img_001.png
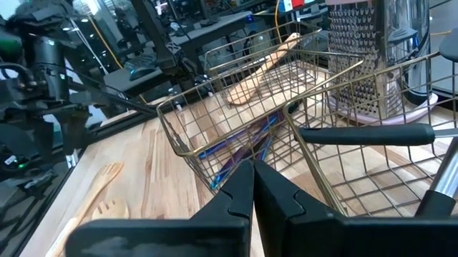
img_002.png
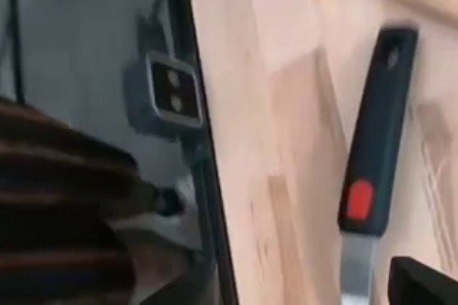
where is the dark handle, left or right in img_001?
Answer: Right.
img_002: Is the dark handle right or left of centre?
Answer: Right.
